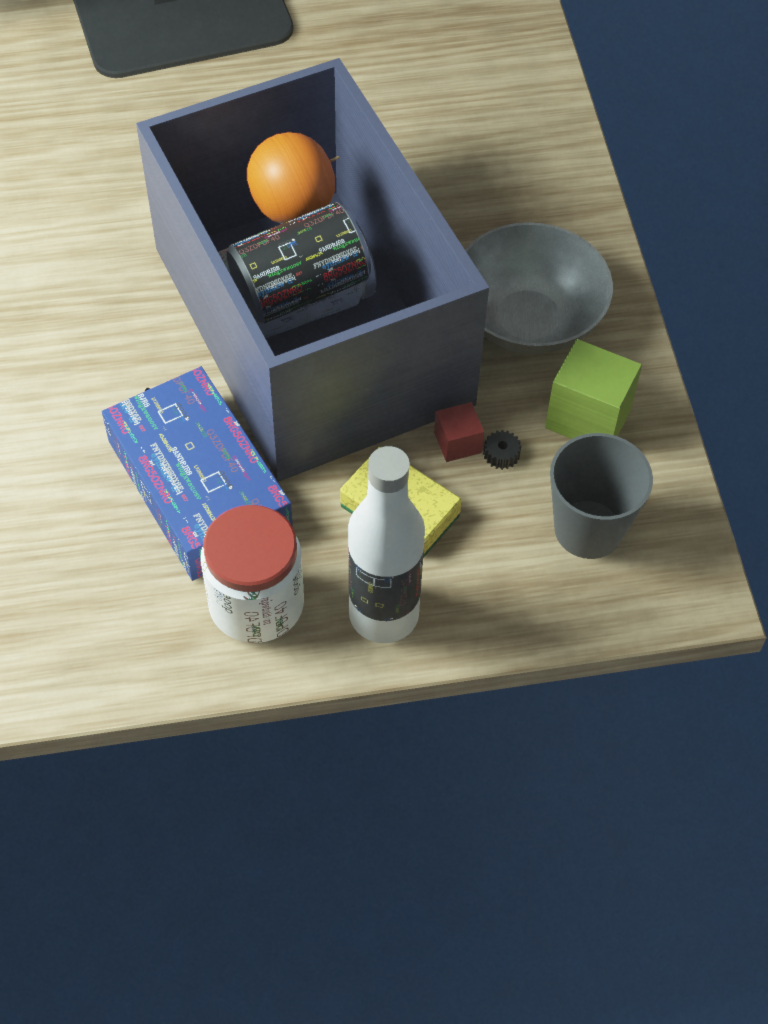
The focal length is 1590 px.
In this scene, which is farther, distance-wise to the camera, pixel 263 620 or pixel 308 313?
pixel 308 313

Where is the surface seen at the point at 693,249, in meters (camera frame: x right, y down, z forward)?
(0.508, -0.431, 2.606)

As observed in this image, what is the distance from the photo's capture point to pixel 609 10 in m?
2.902

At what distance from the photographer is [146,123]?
1419 millimetres

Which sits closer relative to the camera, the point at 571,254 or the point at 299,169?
the point at 299,169

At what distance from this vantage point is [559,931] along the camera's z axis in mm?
2011

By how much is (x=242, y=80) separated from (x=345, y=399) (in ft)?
1.636

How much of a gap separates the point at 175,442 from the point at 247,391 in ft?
0.256

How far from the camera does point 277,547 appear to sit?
127.1 cm

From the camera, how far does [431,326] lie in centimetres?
133.5

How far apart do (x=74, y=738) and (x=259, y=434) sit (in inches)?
12.46

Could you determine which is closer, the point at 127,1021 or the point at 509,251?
the point at 509,251

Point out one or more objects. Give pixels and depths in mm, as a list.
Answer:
- jar (253, 573): 1259 mm
- bowl (540, 286): 1541 mm

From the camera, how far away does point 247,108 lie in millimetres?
1454

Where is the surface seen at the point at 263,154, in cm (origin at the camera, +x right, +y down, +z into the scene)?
(-10.6, -31.4, 139.5)

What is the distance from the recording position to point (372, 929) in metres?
2.009

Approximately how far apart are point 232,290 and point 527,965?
105.0cm

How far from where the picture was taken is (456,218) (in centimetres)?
159.1
